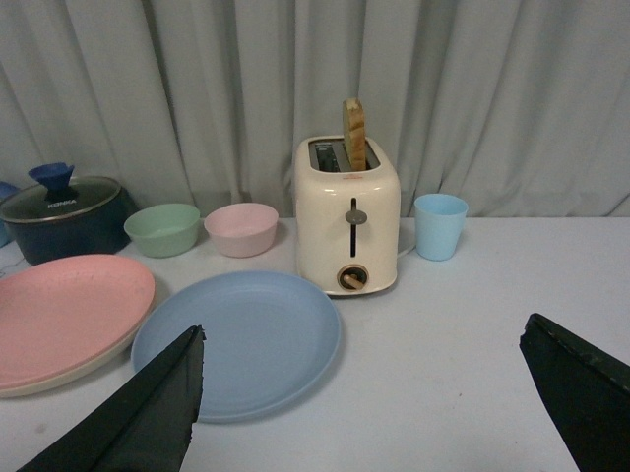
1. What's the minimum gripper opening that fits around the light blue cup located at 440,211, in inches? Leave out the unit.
2.6
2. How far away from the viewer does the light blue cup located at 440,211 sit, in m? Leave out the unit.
0.607
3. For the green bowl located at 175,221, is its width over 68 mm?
Yes
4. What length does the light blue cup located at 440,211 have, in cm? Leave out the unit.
10.3
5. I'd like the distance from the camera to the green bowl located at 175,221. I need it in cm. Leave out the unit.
67.9
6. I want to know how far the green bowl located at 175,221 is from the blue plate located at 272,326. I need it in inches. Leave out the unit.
12.3
